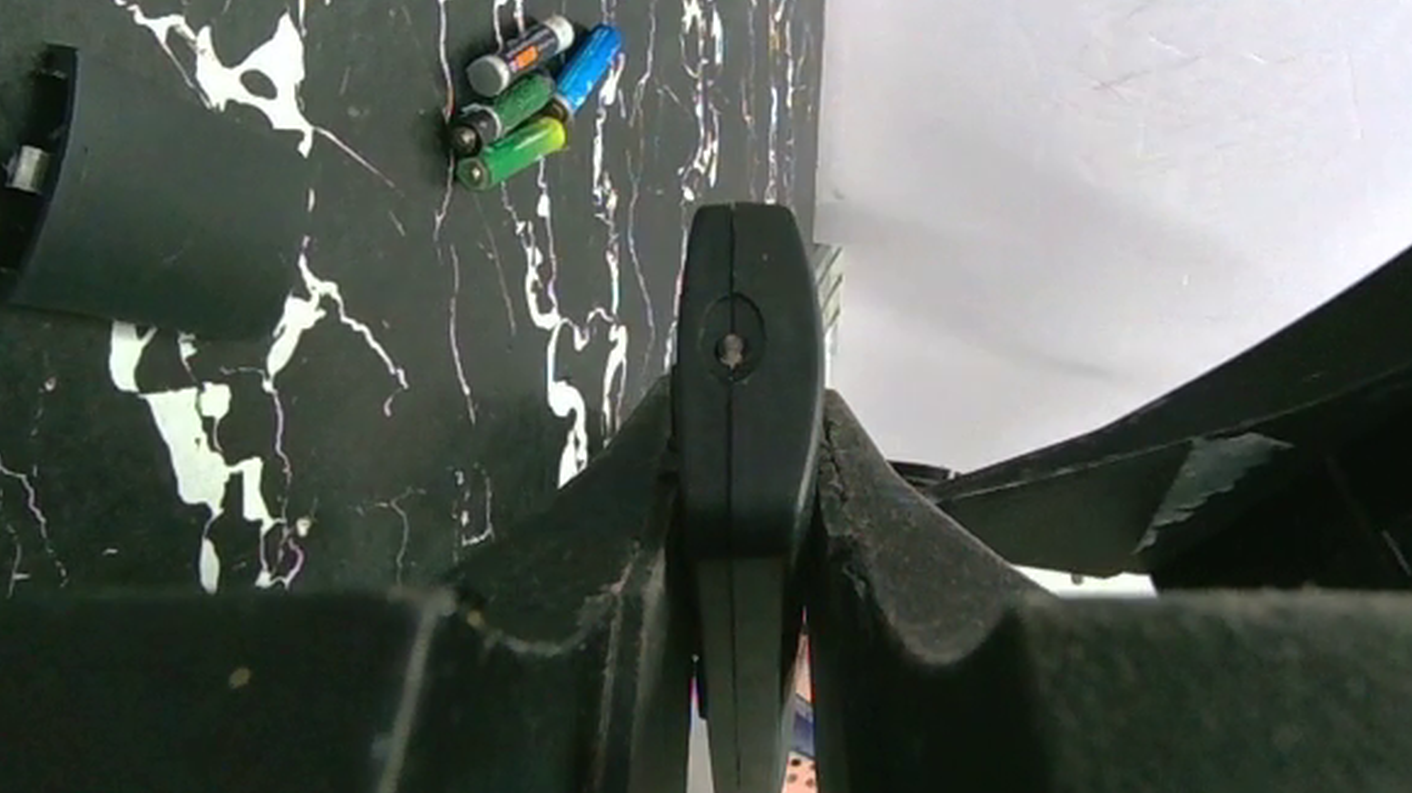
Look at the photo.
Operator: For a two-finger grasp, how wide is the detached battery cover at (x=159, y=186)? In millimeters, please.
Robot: Approx. 37 millimeters
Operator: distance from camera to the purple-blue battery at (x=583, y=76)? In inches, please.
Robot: Approx. 12.2 inches
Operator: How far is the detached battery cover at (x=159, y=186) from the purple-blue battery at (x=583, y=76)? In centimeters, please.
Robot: Approx. 15.6 centimeters
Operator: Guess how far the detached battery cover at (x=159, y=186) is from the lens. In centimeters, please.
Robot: Approx. 16.8 centimeters
